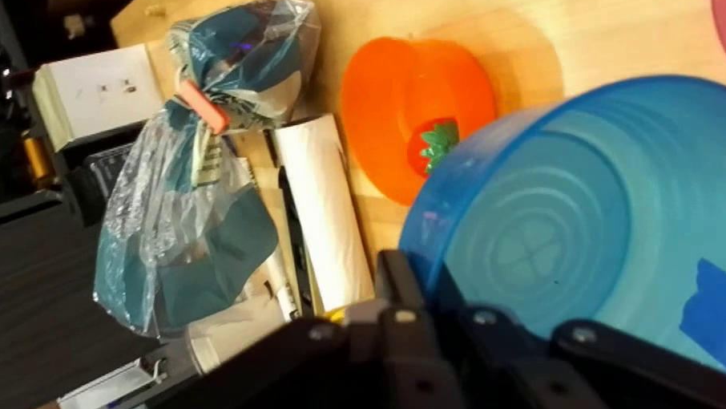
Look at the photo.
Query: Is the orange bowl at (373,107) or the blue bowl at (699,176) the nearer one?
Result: That would be the blue bowl.
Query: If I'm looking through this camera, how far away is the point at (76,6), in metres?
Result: Looks like 1.137 metres.
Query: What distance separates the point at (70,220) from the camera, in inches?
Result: I'd estimate 45.7 inches.
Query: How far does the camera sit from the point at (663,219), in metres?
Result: 0.210 metres or so.
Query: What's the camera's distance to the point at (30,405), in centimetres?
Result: About 111.9 centimetres.
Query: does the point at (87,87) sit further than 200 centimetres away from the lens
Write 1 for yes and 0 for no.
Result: 0
